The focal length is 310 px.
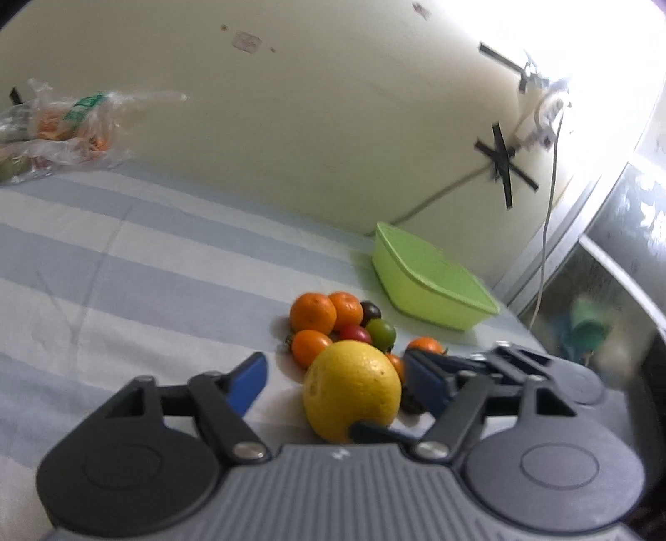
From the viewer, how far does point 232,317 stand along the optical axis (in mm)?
232

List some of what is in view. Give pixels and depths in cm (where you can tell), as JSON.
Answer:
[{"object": "large yellow citrus fruit", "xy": [351, 389], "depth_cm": 15.1}, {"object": "lime-green tub", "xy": [428, 283]}]

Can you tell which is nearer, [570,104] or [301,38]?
[301,38]

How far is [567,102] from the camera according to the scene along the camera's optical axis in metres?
0.38

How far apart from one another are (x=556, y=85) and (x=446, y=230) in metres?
0.37

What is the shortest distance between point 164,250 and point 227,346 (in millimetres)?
118

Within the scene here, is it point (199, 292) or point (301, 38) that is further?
point (301, 38)

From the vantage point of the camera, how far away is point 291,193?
468 millimetres

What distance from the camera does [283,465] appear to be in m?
0.05

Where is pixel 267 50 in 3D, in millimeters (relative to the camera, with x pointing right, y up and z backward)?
(-97, 316, -318)

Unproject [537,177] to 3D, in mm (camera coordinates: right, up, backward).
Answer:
(444, 245, -565)

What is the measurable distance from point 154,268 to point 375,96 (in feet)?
1.25

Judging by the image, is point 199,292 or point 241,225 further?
point 241,225

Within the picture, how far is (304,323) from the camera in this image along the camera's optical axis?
0.24 meters

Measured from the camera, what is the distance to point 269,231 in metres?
0.38

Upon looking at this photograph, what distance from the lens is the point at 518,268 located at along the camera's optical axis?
2.337 feet

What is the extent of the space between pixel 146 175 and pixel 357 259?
325 millimetres

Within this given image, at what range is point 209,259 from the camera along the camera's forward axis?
27.4 cm
